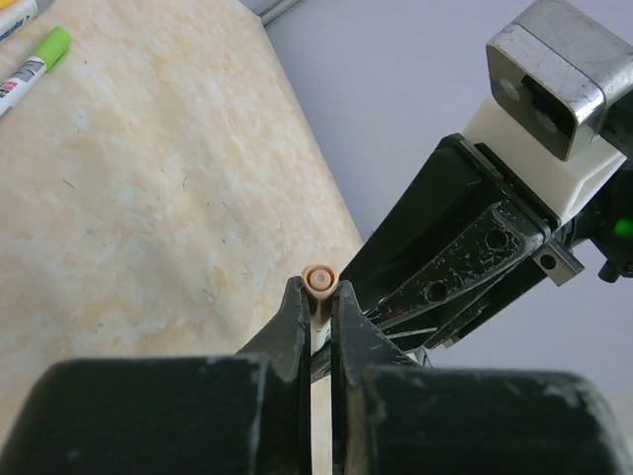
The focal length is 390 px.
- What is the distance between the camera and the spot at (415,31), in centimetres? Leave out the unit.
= 68
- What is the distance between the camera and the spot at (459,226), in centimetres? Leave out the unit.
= 17
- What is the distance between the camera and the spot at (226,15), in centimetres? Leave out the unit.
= 57
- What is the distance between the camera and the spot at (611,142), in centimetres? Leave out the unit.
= 13
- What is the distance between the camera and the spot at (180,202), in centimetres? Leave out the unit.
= 31
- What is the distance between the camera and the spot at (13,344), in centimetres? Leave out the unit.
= 17
